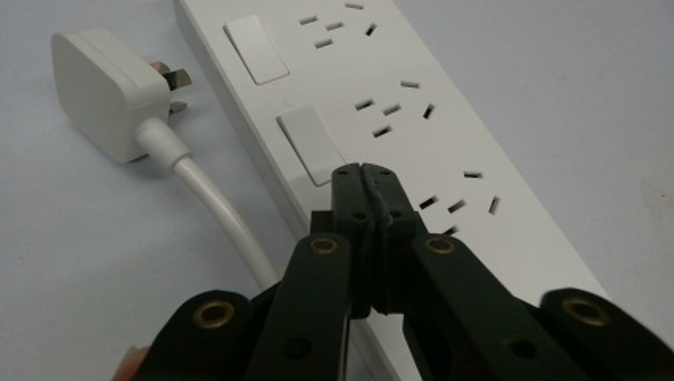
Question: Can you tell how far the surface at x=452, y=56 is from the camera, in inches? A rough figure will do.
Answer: I'd estimate 7in.

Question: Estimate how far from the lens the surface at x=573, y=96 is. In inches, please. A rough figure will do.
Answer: It's about 8in away.

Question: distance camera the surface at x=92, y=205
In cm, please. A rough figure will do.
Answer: About 12cm from the camera.

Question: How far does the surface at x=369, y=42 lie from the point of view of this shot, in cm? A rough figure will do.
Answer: Its depth is about 14cm.

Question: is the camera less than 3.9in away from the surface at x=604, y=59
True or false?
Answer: false

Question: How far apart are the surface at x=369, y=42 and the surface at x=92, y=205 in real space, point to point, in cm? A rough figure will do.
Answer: It's about 12cm.

